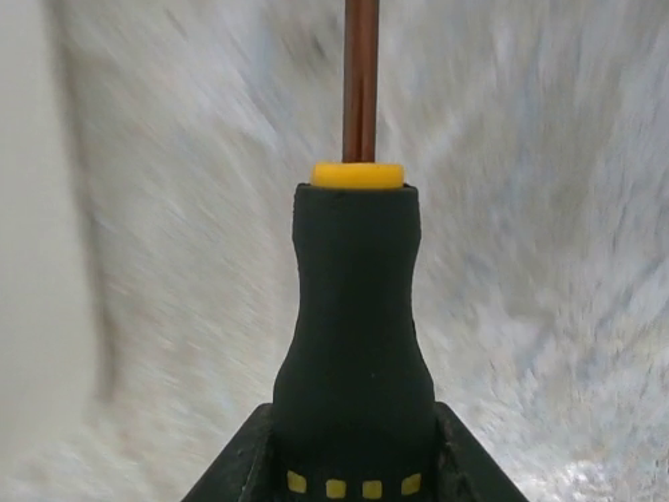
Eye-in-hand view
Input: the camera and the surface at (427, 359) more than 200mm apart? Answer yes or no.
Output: no
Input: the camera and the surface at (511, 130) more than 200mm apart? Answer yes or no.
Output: no
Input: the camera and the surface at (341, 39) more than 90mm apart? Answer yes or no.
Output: yes
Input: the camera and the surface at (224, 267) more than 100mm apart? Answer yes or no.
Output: yes
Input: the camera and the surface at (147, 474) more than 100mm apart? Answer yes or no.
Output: yes
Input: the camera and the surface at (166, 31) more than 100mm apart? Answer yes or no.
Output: yes
